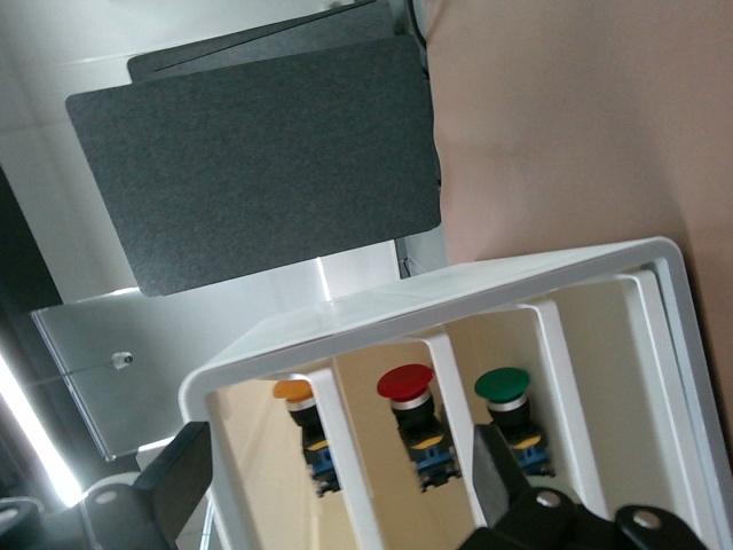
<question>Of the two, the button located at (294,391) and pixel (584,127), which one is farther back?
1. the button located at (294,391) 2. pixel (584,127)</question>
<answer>2</answer>
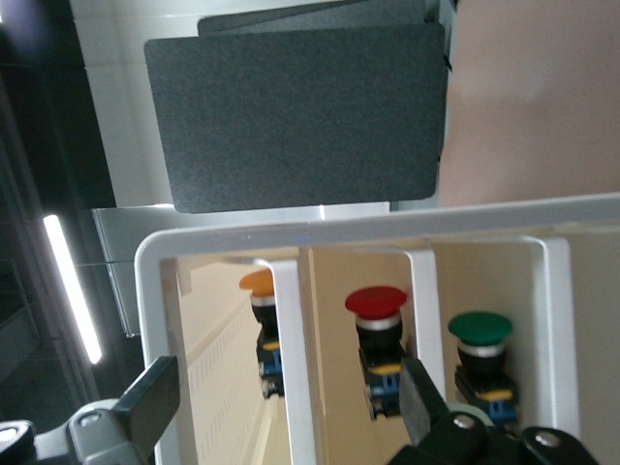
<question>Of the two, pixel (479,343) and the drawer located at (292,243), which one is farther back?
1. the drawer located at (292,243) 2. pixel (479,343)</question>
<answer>2</answer>
